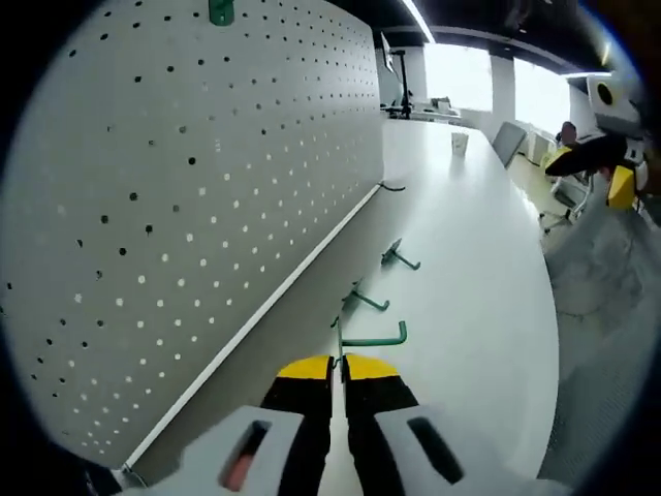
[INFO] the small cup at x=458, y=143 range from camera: 627 mm
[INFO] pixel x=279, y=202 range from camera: 220 mm
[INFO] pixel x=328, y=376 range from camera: 82 mm
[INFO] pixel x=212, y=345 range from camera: 179 mm
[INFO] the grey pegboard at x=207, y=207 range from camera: 148 mm
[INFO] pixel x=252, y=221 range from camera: 195 mm
